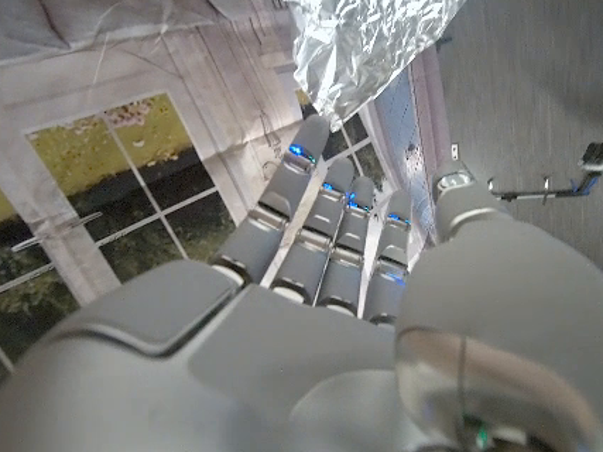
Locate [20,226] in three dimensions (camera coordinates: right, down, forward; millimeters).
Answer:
(-287, 2, 389)

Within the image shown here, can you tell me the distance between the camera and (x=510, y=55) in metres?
1.419

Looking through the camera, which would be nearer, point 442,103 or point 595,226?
point 442,103

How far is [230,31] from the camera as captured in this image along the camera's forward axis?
0.491 metres

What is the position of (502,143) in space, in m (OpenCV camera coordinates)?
(1.116, -0.426, 1.583)

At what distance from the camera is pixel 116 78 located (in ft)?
1.375

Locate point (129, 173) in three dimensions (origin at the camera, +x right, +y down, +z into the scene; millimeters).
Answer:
(-201, -58, 426)

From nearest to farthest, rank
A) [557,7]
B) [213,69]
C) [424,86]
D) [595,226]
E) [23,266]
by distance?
[23,266], [213,69], [424,86], [557,7], [595,226]

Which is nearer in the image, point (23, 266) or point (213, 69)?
point (23, 266)

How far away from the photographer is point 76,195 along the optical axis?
40.9 cm

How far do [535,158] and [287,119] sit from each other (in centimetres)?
161.4

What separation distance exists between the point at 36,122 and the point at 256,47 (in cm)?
28.5

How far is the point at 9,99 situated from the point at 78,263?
166 mm

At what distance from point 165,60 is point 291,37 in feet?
0.709

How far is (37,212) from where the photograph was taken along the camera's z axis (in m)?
0.395

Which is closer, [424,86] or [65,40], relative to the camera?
[65,40]

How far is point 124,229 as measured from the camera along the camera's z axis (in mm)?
422

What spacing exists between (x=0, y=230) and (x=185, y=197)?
17.2 cm

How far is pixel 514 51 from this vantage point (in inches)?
55.14

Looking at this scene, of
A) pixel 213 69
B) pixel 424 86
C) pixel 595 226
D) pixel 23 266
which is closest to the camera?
pixel 23 266

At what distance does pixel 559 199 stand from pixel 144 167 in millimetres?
1939

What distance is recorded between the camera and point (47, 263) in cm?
39.6

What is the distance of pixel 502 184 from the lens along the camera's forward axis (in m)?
1.658
